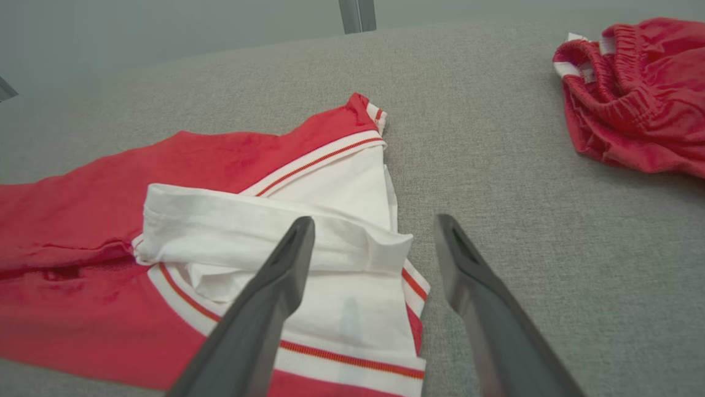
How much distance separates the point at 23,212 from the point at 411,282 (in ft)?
0.96

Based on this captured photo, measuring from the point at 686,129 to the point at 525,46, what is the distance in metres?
0.17

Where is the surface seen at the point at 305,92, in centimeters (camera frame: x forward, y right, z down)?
(28.6, -4.4, -10.0)

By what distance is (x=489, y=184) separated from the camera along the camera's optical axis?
190 mm

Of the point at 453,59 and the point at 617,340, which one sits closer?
the point at 617,340

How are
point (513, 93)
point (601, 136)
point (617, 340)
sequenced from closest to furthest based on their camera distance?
point (617, 340) → point (601, 136) → point (513, 93)

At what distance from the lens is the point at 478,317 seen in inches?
2.80

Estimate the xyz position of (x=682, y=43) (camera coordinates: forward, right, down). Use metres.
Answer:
(0.195, 0.236, -0.111)

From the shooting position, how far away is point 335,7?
0.61 m

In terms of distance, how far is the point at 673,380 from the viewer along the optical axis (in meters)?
0.12

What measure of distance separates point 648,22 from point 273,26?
0.63 m

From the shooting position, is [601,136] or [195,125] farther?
[195,125]

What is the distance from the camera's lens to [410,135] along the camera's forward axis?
0.23 metres

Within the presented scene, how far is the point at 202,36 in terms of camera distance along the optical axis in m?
0.66

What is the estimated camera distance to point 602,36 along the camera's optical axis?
0.723ft

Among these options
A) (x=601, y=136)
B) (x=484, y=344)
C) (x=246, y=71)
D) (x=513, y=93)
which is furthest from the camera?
(x=246, y=71)

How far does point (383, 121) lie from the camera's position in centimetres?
22.8

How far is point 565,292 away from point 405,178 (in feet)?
0.36

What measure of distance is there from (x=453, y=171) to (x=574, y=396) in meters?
0.16

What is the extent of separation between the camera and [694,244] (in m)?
0.15

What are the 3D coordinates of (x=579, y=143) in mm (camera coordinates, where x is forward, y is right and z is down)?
(195, 152, -37)

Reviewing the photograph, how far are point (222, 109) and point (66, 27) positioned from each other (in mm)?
686
